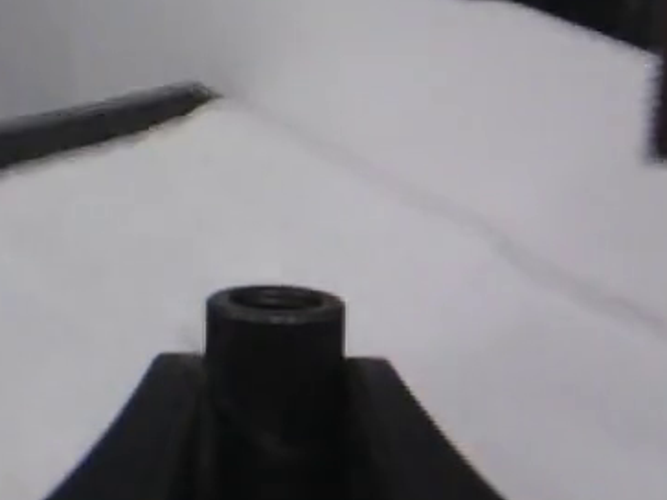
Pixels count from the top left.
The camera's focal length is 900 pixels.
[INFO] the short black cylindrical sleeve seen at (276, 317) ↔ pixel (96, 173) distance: 503 millimetres.
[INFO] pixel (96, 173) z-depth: 583 millimetres.
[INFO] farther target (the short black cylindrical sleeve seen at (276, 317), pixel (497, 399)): Pixel (497, 399).
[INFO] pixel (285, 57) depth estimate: 819 millimetres.
